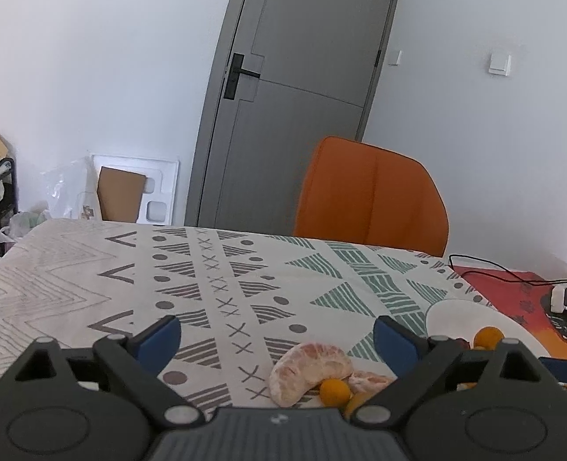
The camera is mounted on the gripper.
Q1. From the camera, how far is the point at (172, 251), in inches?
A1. 15.5 in.

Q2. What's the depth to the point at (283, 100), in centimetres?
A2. 157.4 cm.

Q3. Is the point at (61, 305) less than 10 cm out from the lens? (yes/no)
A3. No.

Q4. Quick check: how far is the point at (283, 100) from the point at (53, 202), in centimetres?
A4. 123.1 cm.

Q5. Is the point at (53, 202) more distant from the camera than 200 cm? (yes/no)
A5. No.

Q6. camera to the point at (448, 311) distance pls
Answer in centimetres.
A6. 35.5 cm.

